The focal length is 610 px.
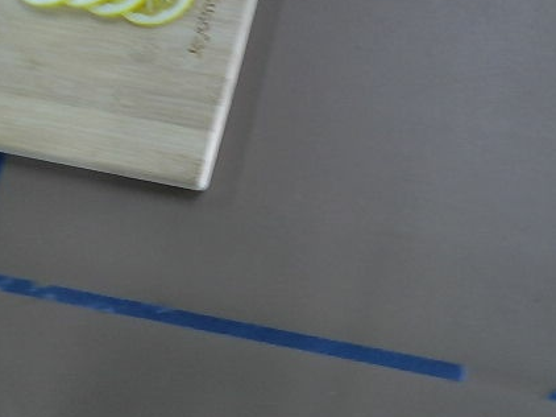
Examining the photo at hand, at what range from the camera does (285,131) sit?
41.0 cm

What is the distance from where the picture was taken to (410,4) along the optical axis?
0.424 metres

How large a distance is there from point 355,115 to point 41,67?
0.211 meters

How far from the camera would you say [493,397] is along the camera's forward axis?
0.365 meters

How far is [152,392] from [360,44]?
26.7cm

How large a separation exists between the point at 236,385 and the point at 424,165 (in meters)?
0.185

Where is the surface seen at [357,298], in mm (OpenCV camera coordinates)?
(50, 57, 383)

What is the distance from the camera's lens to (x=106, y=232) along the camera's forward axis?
403 mm

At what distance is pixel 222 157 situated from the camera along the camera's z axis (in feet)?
1.340

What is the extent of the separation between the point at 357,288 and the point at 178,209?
0.127 metres

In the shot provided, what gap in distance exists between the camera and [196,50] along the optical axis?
0.408m

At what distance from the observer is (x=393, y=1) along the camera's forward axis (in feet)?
1.395

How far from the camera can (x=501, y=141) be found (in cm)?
39.9

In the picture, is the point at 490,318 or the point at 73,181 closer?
the point at 490,318

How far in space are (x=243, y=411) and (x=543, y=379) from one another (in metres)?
0.184

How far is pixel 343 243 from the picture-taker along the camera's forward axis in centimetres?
39.2

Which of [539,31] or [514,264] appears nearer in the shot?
[514,264]

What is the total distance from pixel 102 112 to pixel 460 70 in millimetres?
242

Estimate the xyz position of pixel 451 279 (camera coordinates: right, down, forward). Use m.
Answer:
(0.110, 0.045, 0.382)

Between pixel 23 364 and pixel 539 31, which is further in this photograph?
pixel 539 31

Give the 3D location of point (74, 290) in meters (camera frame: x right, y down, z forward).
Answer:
(-0.129, 0.052, 0.396)
